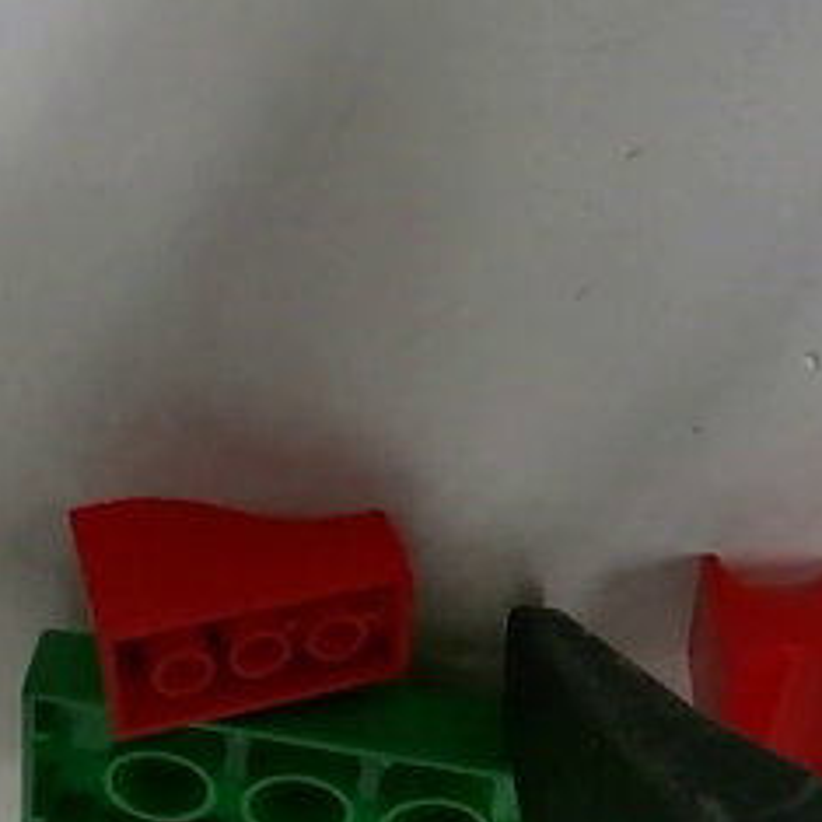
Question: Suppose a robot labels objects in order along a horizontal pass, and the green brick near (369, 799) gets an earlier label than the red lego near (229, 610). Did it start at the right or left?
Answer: Right

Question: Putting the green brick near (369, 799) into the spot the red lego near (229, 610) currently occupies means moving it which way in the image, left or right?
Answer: Left

